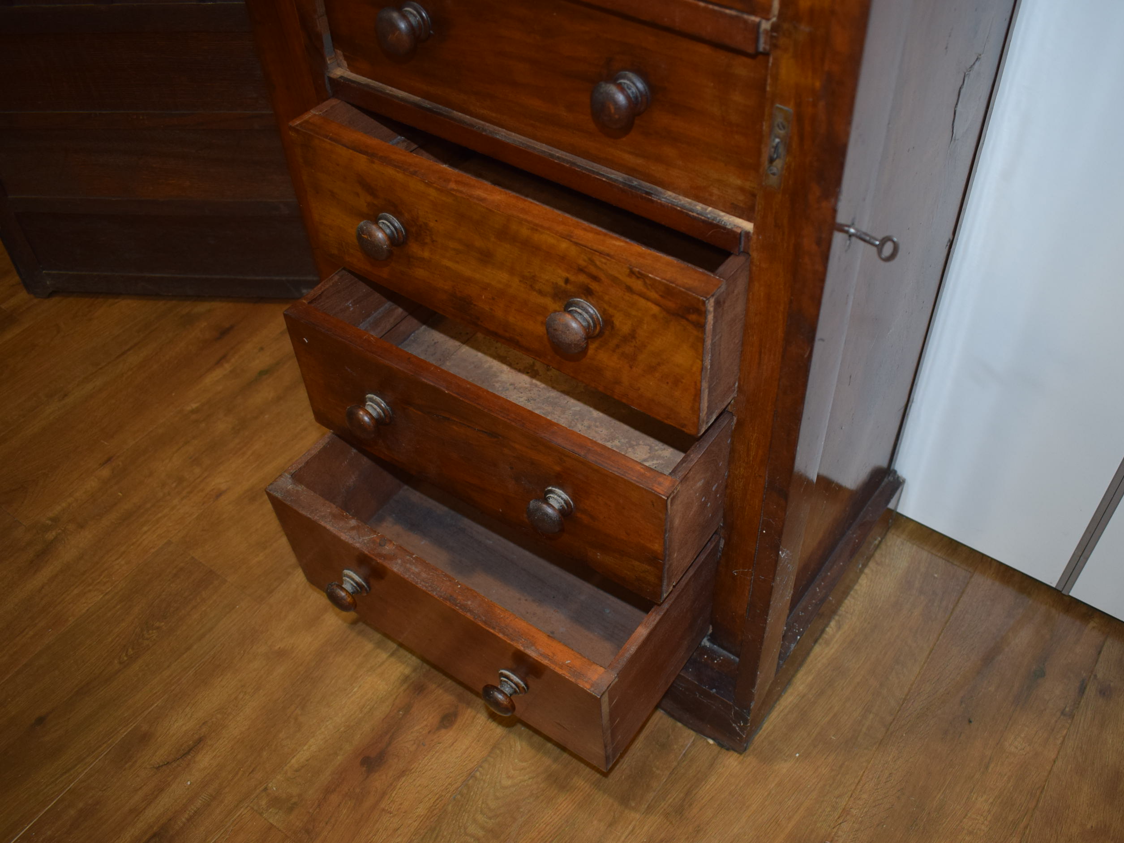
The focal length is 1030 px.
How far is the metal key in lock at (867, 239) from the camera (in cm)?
80.9
